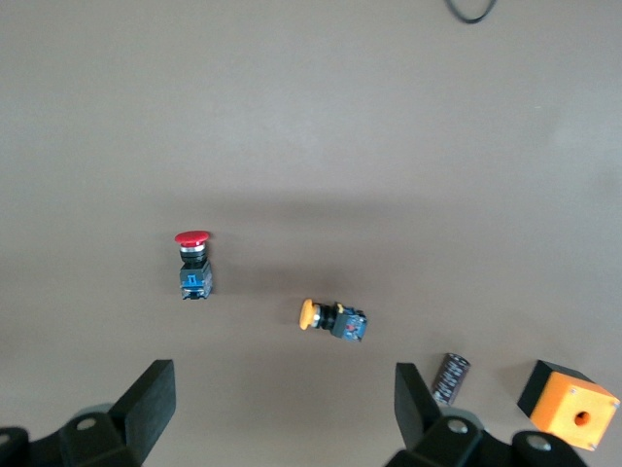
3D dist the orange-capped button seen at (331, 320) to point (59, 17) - 18.4 inches
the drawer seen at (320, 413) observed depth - not in this picture
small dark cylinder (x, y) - (449, 376)
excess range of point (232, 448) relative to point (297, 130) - 3.1 inches
